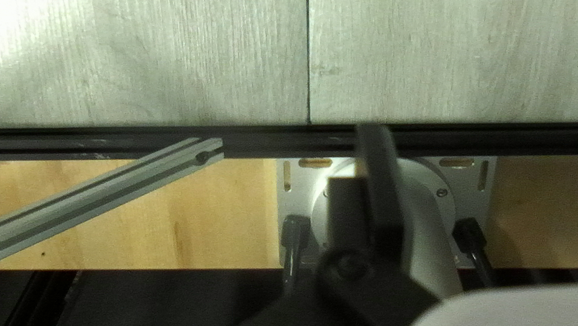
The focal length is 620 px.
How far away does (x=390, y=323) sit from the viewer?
97 millimetres

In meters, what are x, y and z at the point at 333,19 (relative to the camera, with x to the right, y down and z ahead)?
(0.033, -0.106, 0.461)

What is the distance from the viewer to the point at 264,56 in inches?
18.82

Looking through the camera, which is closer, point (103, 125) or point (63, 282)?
point (103, 125)

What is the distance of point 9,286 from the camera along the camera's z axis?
91.9cm

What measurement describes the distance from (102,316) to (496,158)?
612mm

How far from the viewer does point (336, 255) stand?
111 mm

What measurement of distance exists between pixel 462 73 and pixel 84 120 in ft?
1.001

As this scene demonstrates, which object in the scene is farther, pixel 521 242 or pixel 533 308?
pixel 521 242

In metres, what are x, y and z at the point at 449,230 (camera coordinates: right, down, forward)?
(0.143, 0.060, 0.551)

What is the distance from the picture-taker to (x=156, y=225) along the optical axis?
57.4cm

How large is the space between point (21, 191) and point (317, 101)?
0.269 m

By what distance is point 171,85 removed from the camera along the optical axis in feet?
1.622

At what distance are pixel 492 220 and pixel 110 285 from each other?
60.0 cm

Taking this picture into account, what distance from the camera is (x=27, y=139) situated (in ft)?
1.672

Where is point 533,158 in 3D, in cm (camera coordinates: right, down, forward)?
(20.6, -0.3, 51.7)

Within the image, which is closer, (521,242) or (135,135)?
(135,135)

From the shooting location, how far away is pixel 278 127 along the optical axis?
1.674 feet

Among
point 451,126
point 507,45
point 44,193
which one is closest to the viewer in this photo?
point 507,45

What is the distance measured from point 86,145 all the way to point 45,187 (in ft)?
0.224

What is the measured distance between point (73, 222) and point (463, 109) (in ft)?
1.006

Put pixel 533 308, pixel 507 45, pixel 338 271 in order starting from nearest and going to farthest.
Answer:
pixel 533 308, pixel 338 271, pixel 507 45

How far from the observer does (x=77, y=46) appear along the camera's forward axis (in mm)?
479
